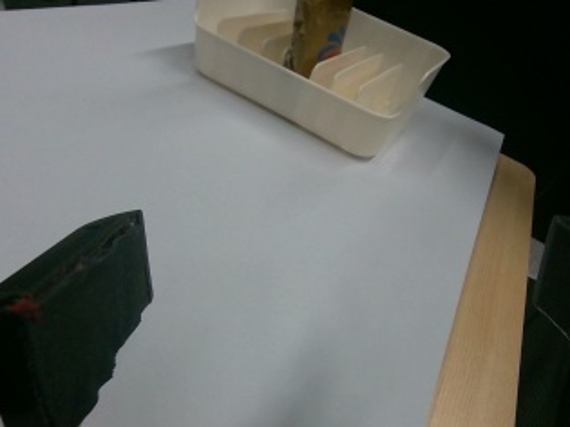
Question: Find the real distance, not the image one, between the point at (x=361, y=196) and the tray at (x=321, y=96).
Answer: Approx. 9.5 centimetres.

Question: What's the distance from my viewpoint to the point at (x=465, y=216)?
Answer: Approx. 34.2 centimetres.

Question: Check: the point at (x=252, y=344) nearer than 42 centimetres to camera? (Y/N)
Answer: Y.

Question: Give the range difference of the point at (x=389, y=237) relative to the point at (x=181, y=228).
Answer: Approx. 4.5 centimetres.

Question: Would you say the point at (x=100, y=75) sits under 10 centimetres away from the camera? (Y/N)
Answer: N.

Question: The point at (x=389, y=237) is how far from the point at (x=181, y=228)?
Answer: Approx. 14.9 centimetres.

Question: How far does the tray at (x=321, y=96) lie from the point of view of this shot?
Answer: Approx. 34.2 centimetres.

